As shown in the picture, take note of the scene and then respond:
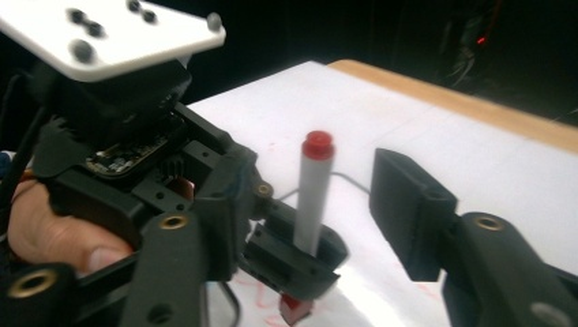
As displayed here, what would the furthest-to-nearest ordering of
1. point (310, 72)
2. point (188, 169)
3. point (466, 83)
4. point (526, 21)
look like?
point (466, 83) → point (526, 21) → point (310, 72) → point (188, 169)

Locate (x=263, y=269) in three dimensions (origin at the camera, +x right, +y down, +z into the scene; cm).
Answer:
(-1.0, 4.3, 12.1)

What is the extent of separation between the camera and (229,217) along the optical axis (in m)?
0.072

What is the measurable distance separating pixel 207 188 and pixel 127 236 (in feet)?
0.245

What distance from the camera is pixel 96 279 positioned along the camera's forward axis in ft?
0.200

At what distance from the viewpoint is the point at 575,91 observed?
1304 mm

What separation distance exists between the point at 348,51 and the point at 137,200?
1491mm

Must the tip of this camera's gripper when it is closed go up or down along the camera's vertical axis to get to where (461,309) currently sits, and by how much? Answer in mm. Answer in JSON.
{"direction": "down", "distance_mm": 26}

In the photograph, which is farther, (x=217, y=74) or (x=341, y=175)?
(x=217, y=74)

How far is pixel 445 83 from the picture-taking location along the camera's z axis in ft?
5.666

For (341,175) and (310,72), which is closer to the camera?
(341,175)

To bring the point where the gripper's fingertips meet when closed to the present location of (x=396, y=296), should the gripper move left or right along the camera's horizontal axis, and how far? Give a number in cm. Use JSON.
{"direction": "right", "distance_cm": 6.7}

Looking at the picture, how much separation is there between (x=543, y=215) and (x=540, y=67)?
62.80 inches

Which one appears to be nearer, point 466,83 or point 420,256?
point 420,256

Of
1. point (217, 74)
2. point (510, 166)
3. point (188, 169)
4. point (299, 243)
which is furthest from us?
point (217, 74)

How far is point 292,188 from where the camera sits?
12.18 inches

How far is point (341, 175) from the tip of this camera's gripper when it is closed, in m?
0.210

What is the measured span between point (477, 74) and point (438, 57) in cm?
33.7

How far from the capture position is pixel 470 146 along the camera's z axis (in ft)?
1.128

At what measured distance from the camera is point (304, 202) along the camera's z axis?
104 millimetres

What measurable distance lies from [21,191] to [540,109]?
193.6cm

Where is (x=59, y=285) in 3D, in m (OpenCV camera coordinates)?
(-0.041, 0.022, 0.052)

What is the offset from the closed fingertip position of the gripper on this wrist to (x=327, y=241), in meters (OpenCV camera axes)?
(0.008, 0.027, 0.015)

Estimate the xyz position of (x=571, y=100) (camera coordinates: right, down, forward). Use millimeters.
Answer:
(1273, -284, 1325)

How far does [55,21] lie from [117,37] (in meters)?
0.018

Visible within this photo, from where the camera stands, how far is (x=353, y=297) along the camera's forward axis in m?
0.211

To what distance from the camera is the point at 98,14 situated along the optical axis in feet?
0.342
